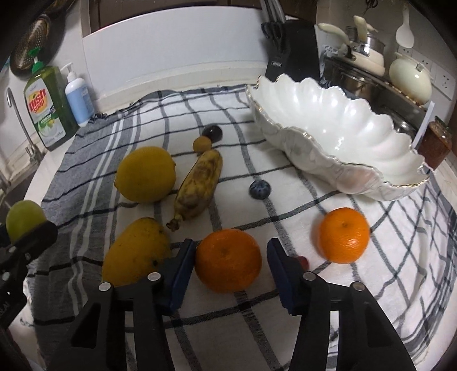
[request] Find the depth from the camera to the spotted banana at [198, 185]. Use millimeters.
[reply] About 151 mm.
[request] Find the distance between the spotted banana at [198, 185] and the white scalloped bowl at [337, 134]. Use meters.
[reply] Around 0.252 m, point to point.
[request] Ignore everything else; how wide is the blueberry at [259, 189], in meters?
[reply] roughly 0.021 m
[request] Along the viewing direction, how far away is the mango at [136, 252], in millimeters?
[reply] Around 102 mm.
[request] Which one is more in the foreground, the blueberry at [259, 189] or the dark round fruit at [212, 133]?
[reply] Going with the blueberry.
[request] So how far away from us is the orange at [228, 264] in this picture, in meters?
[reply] Somewhere near 0.099 m.
